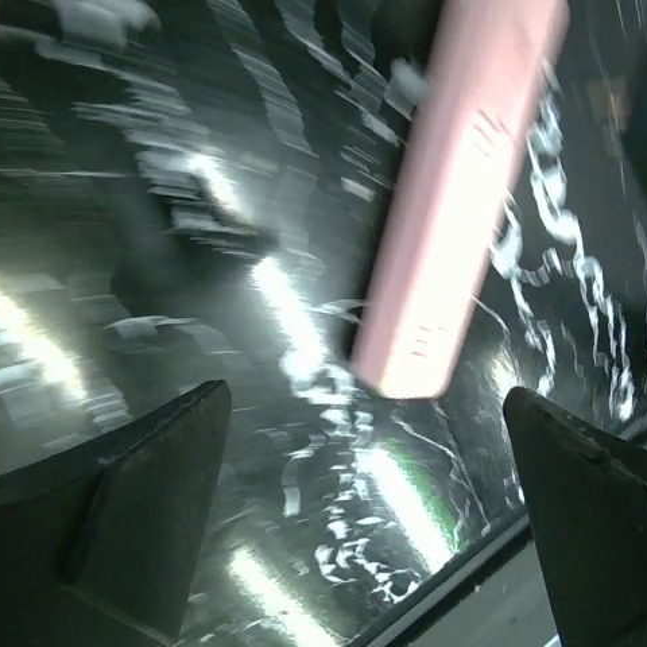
From the fingertips, the distance to the long pink power strip at (x=495, y=46) comes to 171 millimetres.
